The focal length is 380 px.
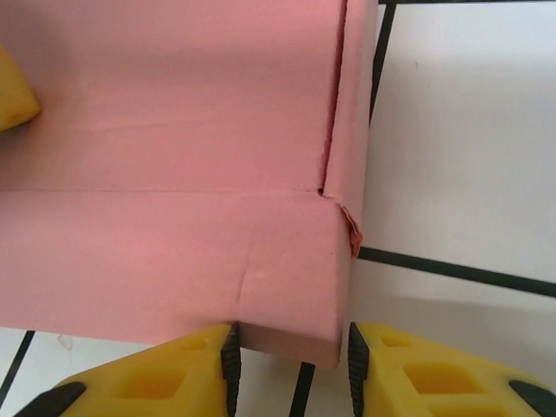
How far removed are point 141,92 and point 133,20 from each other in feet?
0.101

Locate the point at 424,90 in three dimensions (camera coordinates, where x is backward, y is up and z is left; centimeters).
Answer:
(-12.6, 4.0, -5.0)

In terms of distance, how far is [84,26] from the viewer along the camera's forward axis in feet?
0.441

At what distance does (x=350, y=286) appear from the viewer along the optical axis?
11.1 cm

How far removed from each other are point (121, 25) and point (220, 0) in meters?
0.036

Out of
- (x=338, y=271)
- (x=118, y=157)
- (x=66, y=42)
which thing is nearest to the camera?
(x=338, y=271)

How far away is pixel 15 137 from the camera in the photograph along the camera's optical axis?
127 millimetres

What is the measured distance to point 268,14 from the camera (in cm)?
11.7

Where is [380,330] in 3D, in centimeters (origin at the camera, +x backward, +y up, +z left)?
(-8.3, -2.7, -2.3)

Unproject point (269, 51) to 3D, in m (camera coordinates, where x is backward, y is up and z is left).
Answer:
(-0.113, 0.047, 0.003)

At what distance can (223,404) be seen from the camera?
0.250ft

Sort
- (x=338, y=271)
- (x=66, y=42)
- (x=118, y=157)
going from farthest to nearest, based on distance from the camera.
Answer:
(x=66, y=42), (x=118, y=157), (x=338, y=271)

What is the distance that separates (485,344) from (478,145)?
0.058m

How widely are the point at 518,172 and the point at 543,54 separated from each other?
0.143 feet

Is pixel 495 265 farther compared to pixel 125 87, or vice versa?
pixel 125 87

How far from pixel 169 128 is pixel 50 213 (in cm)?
4.2

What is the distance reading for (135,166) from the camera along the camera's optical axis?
0.112 m

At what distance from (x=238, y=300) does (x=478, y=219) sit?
0.233 feet

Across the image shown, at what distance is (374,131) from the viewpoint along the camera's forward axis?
0.414 ft

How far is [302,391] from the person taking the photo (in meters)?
0.105

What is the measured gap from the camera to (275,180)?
100 millimetres

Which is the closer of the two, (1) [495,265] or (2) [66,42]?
(1) [495,265]

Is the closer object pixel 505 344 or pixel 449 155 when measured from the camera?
pixel 505 344
